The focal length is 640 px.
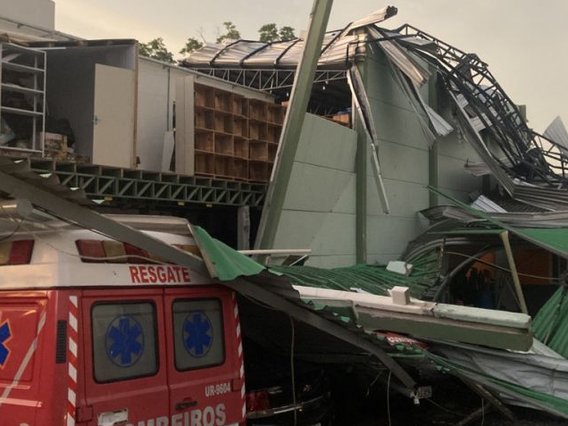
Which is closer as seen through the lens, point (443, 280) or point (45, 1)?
point (443, 280)

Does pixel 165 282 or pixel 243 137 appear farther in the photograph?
pixel 243 137

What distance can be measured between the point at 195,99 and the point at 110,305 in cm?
907

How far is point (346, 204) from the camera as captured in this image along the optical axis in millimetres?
15677

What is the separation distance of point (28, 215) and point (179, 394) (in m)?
1.63

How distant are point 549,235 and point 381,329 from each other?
7.30 meters

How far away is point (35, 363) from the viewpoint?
12.3 feet

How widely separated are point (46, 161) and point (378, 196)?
8.95 metres

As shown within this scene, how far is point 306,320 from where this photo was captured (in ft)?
18.6

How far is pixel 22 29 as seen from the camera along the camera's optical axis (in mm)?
16749

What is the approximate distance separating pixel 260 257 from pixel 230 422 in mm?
8027

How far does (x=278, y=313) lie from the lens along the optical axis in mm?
6104

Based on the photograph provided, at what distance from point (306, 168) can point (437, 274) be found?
3.68m

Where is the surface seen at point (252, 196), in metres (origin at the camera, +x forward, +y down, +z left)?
(14.05, -0.36, 0.69)

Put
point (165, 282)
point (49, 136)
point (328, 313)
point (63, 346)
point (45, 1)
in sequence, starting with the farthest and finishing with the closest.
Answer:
1. point (45, 1)
2. point (49, 136)
3. point (328, 313)
4. point (165, 282)
5. point (63, 346)

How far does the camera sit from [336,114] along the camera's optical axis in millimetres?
17976

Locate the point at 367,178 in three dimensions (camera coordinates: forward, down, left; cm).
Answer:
(1611, -88, -211)

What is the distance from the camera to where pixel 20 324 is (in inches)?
153

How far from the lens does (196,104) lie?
41.6 ft

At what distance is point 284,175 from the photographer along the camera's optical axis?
13470 mm

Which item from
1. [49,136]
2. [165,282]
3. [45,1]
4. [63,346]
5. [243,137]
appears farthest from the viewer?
[45,1]

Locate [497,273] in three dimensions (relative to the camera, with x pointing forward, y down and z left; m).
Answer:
(16.79, 1.60, -5.64)

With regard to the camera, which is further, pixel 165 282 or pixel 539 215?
pixel 539 215
